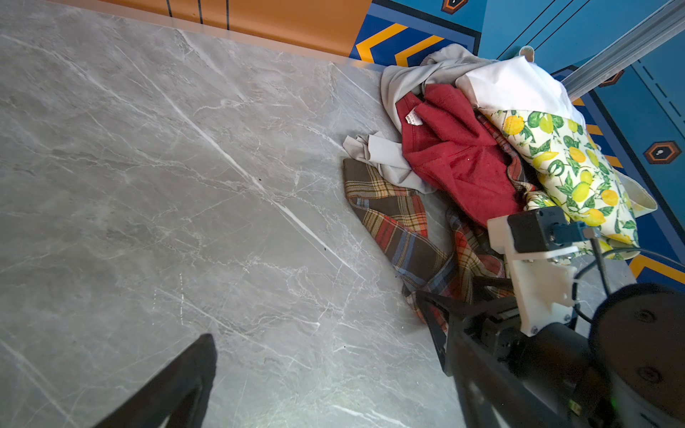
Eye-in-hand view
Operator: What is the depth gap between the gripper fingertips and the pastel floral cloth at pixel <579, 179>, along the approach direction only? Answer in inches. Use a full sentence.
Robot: Depth-wise, along the approach, the pastel floral cloth at pixel <579, 179> lies in front of the fingers by 8.7in.
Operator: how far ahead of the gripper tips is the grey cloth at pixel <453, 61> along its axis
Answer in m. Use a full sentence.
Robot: The approach depth from the fingertips to the grey cloth at pixel <453, 61> is about 0.360m.
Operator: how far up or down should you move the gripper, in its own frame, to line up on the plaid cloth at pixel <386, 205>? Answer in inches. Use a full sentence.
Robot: The TCP, moving up or down in the gripper frame to center on the plaid cloth at pixel <386, 205>, needs to go 1.9in down.
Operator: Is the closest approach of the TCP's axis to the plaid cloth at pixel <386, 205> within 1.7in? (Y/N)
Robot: N
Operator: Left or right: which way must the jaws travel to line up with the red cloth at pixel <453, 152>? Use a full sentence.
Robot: Horizontally, the red cloth at pixel <453, 152> is offset from the gripper to the right.
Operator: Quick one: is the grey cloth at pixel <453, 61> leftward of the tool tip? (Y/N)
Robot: N
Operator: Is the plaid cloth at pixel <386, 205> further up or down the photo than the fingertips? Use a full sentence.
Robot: In the photo, the plaid cloth at pixel <386, 205> appears further up.
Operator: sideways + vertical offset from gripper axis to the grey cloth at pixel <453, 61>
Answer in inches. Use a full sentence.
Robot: In the gripper's frame, pointing the fingers straight at the grey cloth at pixel <453, 61> calls for a shift of 7.3in right and 4.5in up.
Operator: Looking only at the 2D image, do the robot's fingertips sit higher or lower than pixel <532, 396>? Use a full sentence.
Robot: In the 2D image, the robot's fingertips appear higher than pixel <532, 396>.
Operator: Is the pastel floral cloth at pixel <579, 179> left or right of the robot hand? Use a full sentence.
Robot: To center on the pastel floral cloth at pixel <579, 179>, the arm must translate right.
